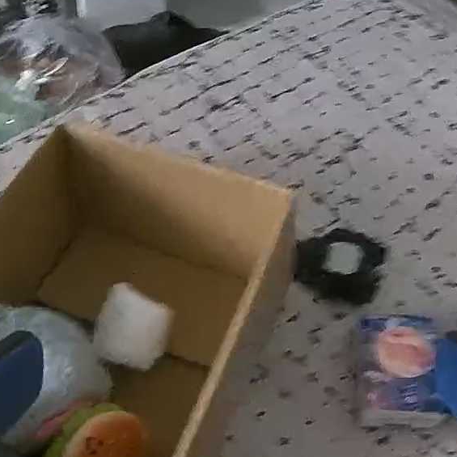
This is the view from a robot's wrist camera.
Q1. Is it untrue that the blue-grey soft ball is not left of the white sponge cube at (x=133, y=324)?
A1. Yes.

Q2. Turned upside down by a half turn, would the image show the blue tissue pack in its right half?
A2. No.

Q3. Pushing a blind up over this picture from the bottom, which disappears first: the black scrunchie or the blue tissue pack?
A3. The blue tissue pack.

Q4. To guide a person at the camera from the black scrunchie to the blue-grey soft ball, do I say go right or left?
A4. Left.

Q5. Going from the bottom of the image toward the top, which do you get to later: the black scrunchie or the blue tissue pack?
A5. The black scrunchie.

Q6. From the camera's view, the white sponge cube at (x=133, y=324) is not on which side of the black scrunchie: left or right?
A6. Right.

